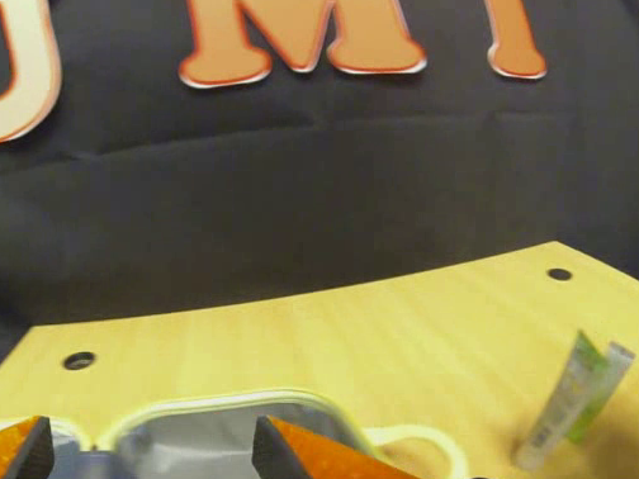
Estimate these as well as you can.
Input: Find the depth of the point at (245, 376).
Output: 47.7 centimeters
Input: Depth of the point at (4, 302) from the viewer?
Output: 57.0 centimeters
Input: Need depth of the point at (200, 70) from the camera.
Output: 51.0 centimeters
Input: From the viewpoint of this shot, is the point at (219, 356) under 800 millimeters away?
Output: Yes
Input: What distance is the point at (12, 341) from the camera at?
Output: 59.9 centimeters
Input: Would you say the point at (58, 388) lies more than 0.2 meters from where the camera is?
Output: Yes
